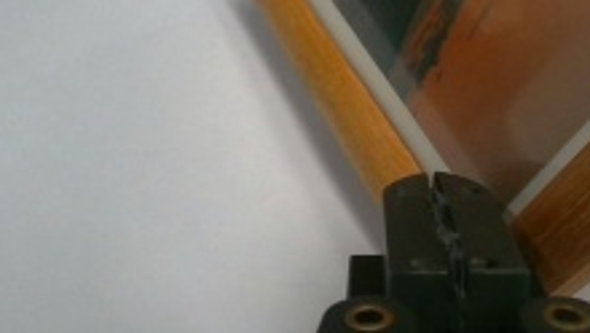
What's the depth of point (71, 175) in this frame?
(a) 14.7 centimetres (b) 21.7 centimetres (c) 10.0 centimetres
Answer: a
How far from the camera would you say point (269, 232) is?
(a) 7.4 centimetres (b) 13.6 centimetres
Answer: b
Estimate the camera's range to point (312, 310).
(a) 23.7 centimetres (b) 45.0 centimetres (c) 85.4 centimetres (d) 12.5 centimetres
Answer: d
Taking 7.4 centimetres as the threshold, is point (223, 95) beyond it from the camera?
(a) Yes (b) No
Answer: a
